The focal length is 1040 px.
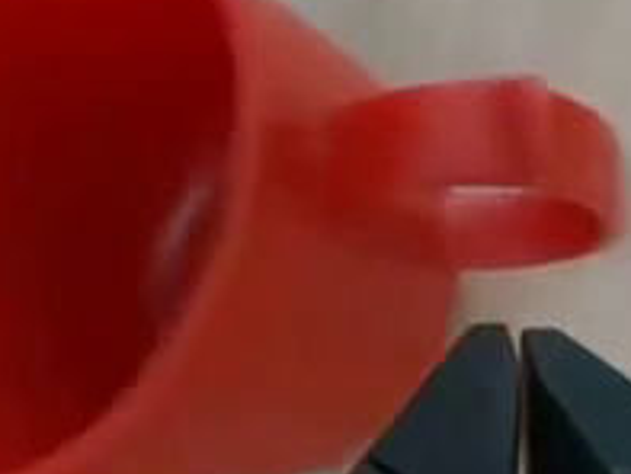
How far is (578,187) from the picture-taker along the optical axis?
0.137 metres

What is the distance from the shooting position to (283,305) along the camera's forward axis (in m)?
0.137

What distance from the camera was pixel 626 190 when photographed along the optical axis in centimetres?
19.1

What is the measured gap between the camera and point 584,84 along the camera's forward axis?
19.9 cm

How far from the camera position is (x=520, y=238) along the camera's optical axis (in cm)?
15.9

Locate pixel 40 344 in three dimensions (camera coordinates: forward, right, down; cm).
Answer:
(19.0, -4.7, 1.8)

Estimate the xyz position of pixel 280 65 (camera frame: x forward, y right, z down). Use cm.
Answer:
(13.1, -0.4, -2.1)

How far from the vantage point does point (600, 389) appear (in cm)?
8.8

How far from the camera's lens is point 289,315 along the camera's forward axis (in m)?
0.140

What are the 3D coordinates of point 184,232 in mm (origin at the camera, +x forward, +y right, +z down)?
(214, -25, -1)

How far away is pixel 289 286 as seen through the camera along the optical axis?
0.137 meters

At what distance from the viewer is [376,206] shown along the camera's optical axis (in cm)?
14.7
